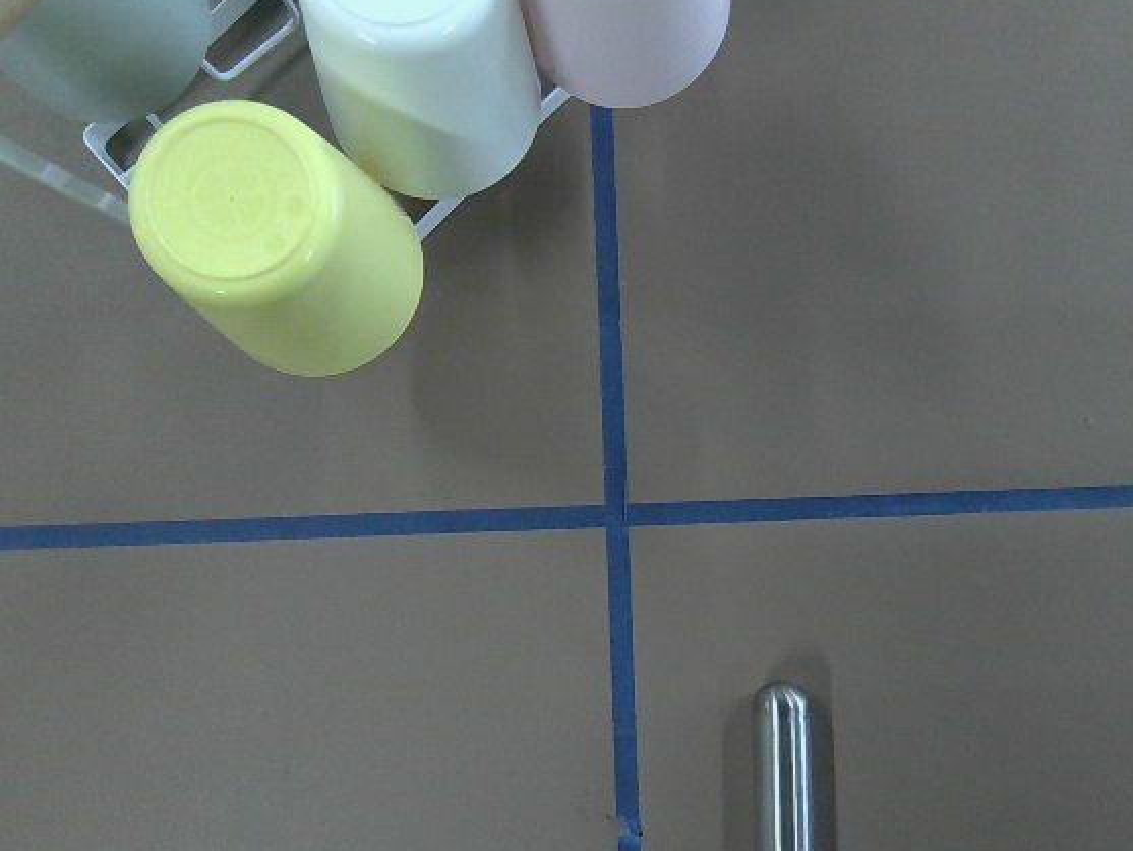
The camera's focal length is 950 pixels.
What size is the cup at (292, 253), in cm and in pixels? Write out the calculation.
Physical span ≈ 9.4 cm
Edges: (155, 134), (393, 341)
Span in the image = √((393 - 155)² + (341 - 134)²) = 315 px
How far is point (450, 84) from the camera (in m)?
0.28
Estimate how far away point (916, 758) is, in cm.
40.6
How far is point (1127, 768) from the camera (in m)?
0.41
